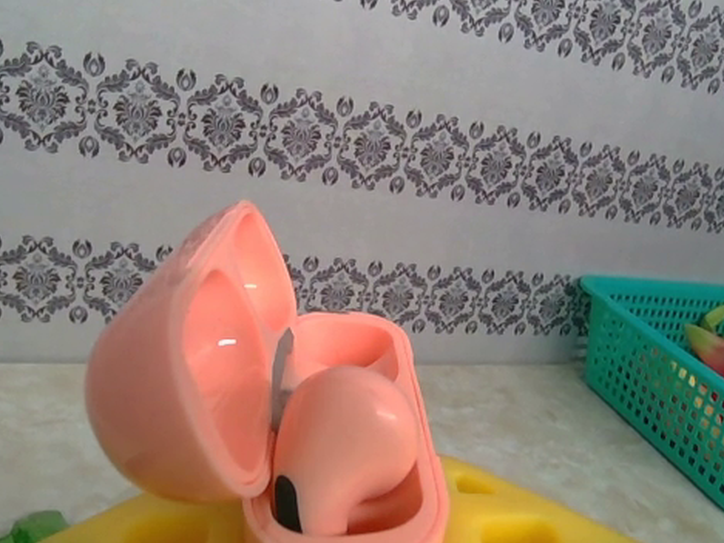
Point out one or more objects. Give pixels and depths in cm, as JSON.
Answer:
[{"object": "pink charging case", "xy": [269, 404], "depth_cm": 7.5}]

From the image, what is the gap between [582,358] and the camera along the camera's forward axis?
2.242 feet

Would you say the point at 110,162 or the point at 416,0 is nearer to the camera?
the point at 110,162

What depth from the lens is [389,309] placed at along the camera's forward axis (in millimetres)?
561

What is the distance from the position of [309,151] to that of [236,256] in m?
0.389

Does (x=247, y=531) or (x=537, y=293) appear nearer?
(x=247, y=531)

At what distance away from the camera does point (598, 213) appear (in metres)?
0.600

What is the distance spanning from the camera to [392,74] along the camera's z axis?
0.466 metres

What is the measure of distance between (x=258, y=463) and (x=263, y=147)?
0.412 meters

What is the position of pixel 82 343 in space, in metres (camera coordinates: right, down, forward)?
(-0.221, 0.057, 0.469)

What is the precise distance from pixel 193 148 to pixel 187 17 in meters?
0.089

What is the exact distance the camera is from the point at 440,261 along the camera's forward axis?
0.559 metres

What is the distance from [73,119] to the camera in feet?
1.311

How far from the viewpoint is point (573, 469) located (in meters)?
0.501

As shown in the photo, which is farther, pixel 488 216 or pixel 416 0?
pixel 488 216

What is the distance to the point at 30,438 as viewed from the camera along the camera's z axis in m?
0.388

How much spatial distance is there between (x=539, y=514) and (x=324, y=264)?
17.78 inches

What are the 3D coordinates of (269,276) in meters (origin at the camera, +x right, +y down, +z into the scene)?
(-0.015, 0.001, 0.100)
